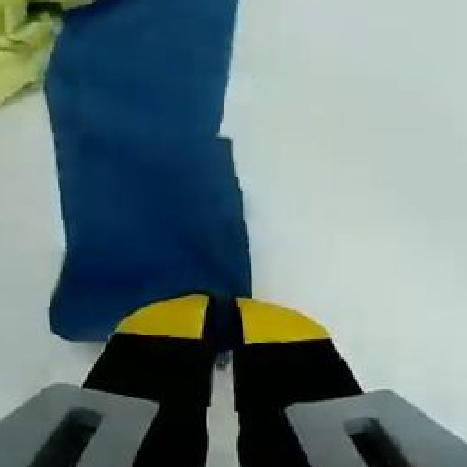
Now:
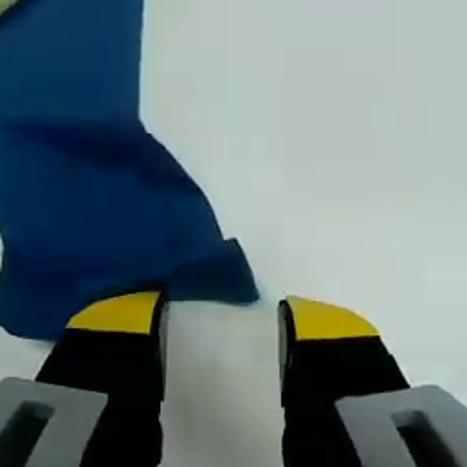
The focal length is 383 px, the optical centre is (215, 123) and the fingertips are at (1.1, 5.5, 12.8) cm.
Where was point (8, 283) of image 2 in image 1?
[64, 286]
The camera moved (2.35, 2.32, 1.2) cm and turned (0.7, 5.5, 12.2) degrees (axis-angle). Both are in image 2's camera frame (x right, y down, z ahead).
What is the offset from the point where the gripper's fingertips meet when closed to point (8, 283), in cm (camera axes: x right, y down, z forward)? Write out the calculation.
Same point in image 1: (64, 286)
Lens distortion: too large to triangulate
Estimated depth: about 14.6 cm
Right of the camera: about -9.5 cm
Down from the camera: about 7.4 cm
From the fingertips = (right, down, depth) - fingertips = (-9.5, 7.4, 14.6) - (1.1, 5.5, 12.8) = (-10.6, 1.9, 1.8) cm
Between the fingers? no
